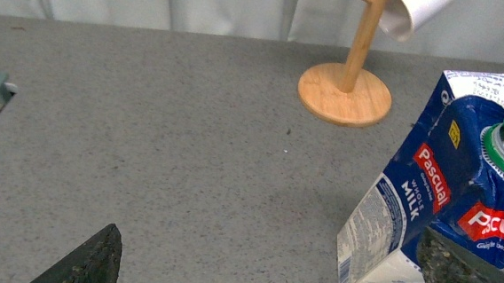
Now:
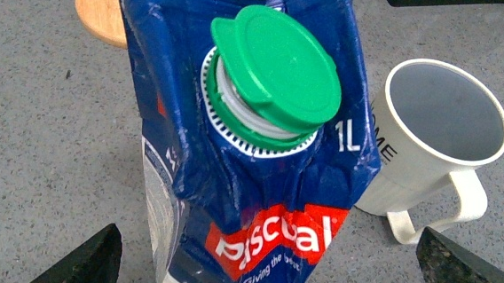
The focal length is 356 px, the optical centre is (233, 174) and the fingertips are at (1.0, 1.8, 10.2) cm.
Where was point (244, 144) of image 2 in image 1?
[500, 171]
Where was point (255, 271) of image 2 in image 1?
[485, 241]
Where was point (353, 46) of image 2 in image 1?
out of view
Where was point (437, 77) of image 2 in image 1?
out of view
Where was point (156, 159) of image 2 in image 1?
[388, 188]
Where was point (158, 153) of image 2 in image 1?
[392, 185]
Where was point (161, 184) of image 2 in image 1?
[381, 207]
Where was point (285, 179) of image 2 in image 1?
out of view
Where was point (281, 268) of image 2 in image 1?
[493, 251]
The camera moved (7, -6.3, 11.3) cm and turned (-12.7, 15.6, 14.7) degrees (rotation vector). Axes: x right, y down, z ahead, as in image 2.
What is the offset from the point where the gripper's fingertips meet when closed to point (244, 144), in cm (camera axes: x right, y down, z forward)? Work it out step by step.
Match in image 1: (500, 171)
Lens distortion: small
Without the rotation = (500, 171) rotated by (12.7, -15.6, -14.7) degrees = (362, 47)
Parallax in x = 362 - 244 = 118 px
Pixels from centre = 362 - 233 = 129 px
Depth = (focal length * move right - pixels from centre * move ahead) / parallax = (356 * 7 - 129 * 11.3) / 118 = (2492 - 1457.7) / 118 = 1034.3 / 118 = 8.8 cm
Right of the camera = (x - centre x) * depth / focal length = (244 - 233) * 8.8 / 356 = 0.3 cm
Down from the camera = (y - centre y) * depth / focal length = (144 - 174) * 8.8 / 356 = -0.7 cm
From the fingertips = (right, down, depth) - fingertips = (0.3, -0.7, 8.8) - (1.0, 1.8, 10.2) = (-0.7, -2.5, -1.4) cm
If I closed now, would that point be between the fingertips? no
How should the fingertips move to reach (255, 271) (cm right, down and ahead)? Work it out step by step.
Match in image 1: (485, 241)
Lens distortion: small
Without the rotation = (485, 241) rotated by (12.7, -15.6, -14.7) degrees = (359, 112)
Parallax in y = 112 - 271 = -159 px
Pixels from centre = 112 - 174 = -62 px
Depth = (focal length * move down - pixels from centre * move ahead) / parallax = (356 * (-6.3) - (-62) * 11.3) / (-159) = (-2242.8 - (-700.6)) / (-159) = -1542.2 / (-159) = 9.7 cm
Right of the camera = (x - centre x) * depth / focal length = (255 - 233) * 9.7 / 356 = 0.6 cm
Down from the camera = (y - centre y) * depth / focal length = (271 - 174) * 9.7 / 356 = 2.6 cm
From the fingertips = (right, down, depth) - fingertips = (0.6, 2.6, 9.7) - (1.0, 1.8, 10.2) = (-0.4, 0.8, -0.5) cm
If I closed now, would that point be between the fingertips? yes
